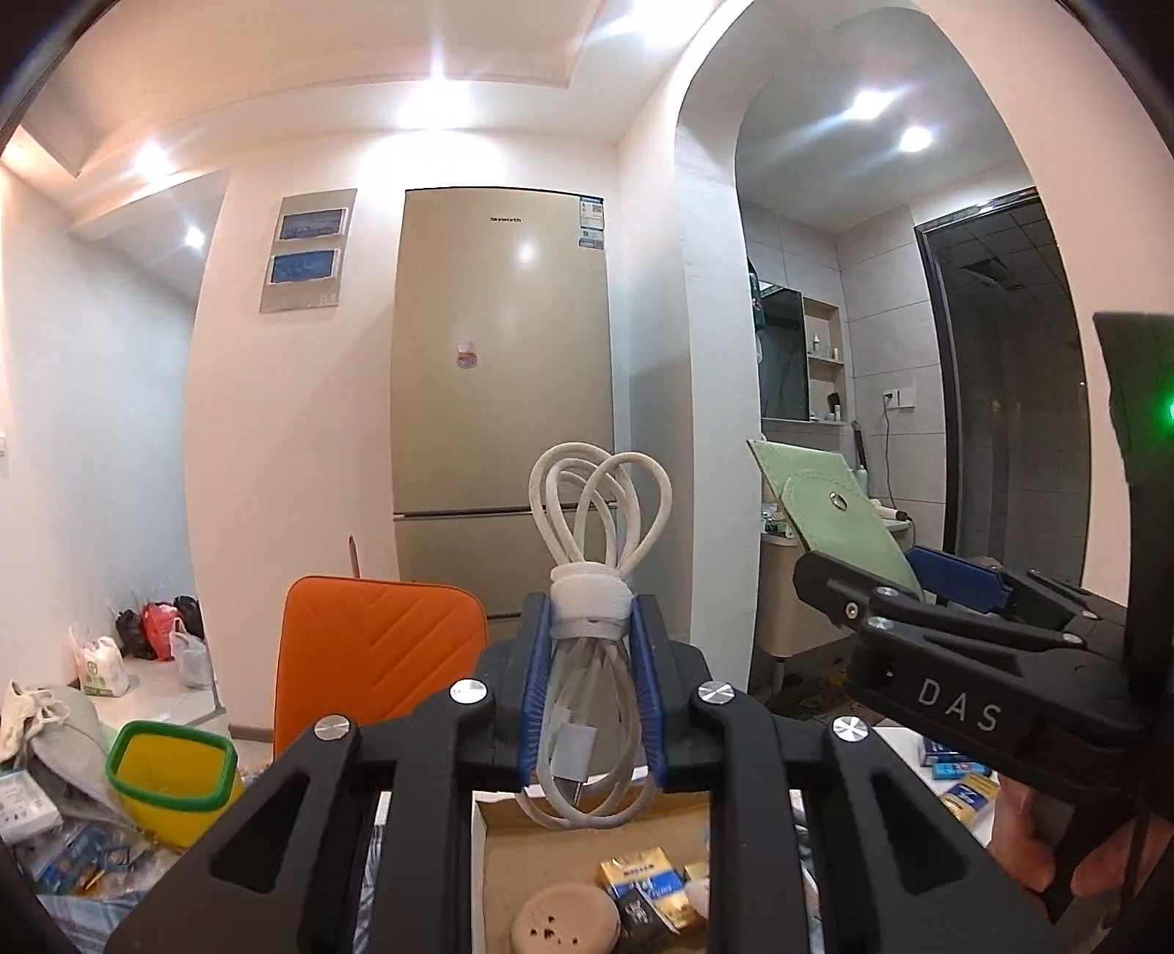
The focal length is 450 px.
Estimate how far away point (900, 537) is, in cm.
148.3
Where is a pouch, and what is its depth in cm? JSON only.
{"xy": [843, 514], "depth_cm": 16.9}
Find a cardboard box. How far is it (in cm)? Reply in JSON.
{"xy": [514, 845], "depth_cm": 29.9}
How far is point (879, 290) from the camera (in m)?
1.697
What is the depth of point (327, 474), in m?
1.339
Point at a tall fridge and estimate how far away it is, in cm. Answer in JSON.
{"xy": [503, 368], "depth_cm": 98.5}
